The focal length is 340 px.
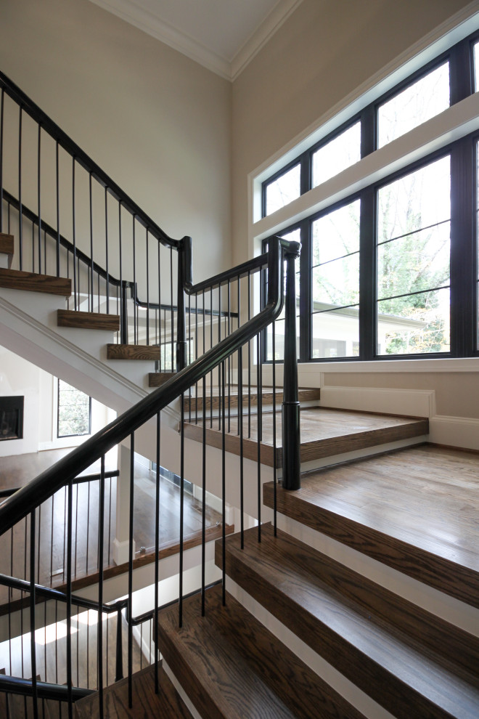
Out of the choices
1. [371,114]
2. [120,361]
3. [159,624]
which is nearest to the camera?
[159,624]

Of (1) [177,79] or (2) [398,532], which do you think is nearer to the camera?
(2) [398,532]

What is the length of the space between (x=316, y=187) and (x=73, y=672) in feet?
22.2

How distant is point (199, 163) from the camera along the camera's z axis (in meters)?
4.45

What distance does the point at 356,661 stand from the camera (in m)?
0.93

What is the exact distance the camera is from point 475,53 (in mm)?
2473

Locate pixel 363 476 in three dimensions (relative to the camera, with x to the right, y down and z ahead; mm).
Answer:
(619, 579, 1704)

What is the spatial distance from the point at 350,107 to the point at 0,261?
3.22 meters

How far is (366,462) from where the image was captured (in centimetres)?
197

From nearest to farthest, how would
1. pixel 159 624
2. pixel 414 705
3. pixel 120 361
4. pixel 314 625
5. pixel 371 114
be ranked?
pixel 414 705
pixel 314 625
pixel 159 624
pixel 120 361
pixel 371 114

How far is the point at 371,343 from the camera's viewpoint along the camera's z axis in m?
3.02

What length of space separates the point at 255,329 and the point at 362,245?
2.21 m

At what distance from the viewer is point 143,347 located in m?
2.38

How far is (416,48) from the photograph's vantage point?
8.70ft

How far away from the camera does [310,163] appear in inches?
148

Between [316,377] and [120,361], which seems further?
[316,377]

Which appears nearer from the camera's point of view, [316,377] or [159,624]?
[159,624]

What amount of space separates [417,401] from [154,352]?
1977 millimetres

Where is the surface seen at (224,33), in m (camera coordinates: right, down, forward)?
(-0.19, -4.05, 4.27)

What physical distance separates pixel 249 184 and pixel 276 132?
2.12ft

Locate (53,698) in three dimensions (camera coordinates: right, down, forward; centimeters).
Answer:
(-87, 159, 161)

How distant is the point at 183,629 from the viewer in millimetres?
1207

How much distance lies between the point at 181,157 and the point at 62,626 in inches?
287
